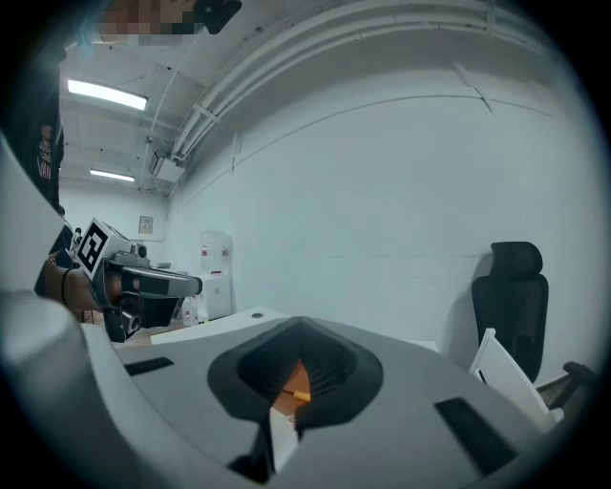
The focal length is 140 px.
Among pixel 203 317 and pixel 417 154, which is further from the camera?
pixel 203 317

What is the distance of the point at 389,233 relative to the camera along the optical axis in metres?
0.701

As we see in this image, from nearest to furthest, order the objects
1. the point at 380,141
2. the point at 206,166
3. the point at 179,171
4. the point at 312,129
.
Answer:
the point at 380,141 < the point at 312,129 < the point at 206,166 < the point at 179,171

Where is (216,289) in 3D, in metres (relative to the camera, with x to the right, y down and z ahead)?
(-0.890, 0.457, 1.288)

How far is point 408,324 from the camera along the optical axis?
0.612 metres

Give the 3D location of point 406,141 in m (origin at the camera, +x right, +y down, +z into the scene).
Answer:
(0.605, -0.612, 0.645)

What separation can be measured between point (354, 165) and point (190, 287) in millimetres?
974

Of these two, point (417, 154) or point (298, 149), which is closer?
point (417, 154)

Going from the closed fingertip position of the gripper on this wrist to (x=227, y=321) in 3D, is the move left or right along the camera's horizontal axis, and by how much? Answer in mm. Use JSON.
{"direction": "left", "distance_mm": 365}

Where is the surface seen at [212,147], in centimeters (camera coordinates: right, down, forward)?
(-168.1, -177.1, 207.5)

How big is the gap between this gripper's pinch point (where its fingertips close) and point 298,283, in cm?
90.4

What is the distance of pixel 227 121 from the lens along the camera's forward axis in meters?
1.909

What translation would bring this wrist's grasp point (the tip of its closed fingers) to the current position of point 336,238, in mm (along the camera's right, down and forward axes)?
(200, -91, 750)

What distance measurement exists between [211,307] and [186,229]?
201.8 centimetres

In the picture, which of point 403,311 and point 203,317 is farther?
point 203,317

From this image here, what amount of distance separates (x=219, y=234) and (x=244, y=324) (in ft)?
3.678

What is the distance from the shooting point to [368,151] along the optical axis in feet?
2.508

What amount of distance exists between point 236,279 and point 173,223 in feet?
11.526

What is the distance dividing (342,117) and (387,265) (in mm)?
1090

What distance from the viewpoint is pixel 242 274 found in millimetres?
1336

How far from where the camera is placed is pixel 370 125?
0.754 m

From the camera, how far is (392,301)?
2.193 feet

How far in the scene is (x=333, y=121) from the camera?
0.897m

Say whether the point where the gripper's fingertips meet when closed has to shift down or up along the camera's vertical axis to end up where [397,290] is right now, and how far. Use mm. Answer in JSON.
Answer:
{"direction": "down", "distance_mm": 189}

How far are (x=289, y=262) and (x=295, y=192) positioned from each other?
20.36 inches

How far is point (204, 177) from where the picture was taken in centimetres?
205.7

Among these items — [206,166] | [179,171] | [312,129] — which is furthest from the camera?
[179,171]
